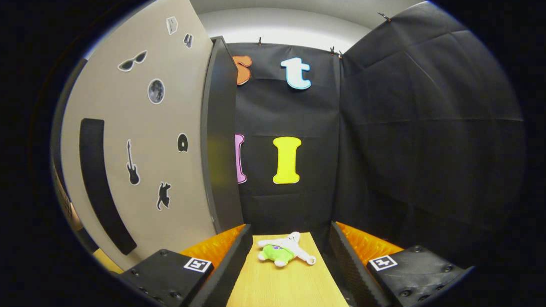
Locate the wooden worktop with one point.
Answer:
(283,295)

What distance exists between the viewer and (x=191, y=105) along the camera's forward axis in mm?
301

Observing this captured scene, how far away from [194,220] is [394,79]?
87.3 centimetres

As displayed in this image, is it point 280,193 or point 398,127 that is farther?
point 280,193

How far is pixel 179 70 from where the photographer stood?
0.22m

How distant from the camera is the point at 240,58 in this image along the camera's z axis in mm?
779

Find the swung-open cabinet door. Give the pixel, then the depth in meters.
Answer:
[168, 170], 0.224 meters

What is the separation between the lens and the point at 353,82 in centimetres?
73.6

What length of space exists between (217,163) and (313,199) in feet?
2.23

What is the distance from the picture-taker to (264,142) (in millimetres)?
846

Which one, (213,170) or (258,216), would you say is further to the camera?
(258,216)

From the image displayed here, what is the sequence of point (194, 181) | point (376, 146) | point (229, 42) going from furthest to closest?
point (229, 42)
point (376, 146)
point (194, 181)

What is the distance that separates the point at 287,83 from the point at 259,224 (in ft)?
3.17

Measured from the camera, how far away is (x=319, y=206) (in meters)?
0.92

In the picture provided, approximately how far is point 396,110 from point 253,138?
0.70 meters

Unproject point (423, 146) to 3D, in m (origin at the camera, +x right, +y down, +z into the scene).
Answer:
(0.518, -0.031, 0.372)

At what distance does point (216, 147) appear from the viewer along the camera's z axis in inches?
16.70

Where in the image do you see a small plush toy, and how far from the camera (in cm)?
[283, 252], 48.4 cm

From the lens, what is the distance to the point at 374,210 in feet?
1.97

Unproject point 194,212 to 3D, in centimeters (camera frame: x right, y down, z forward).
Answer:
(-16.9, 13.8, 28.8)
